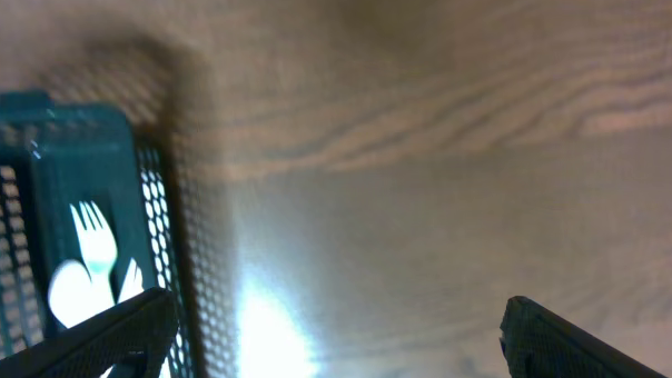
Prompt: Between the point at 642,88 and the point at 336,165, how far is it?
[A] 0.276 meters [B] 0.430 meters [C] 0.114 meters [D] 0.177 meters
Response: [A] 0.276 meters

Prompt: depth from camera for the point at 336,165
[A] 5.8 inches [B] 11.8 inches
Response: [B] 11.8 inches

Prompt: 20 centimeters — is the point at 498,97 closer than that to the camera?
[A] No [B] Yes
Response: [A] No

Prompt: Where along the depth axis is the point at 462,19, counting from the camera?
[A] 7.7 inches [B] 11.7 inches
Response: [B] 11.7 inches

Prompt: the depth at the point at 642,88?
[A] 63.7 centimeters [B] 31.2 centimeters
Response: [B] 31.2 centimeters

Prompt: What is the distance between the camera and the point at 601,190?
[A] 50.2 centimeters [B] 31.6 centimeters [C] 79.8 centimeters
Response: [B] 31.6 centimeters

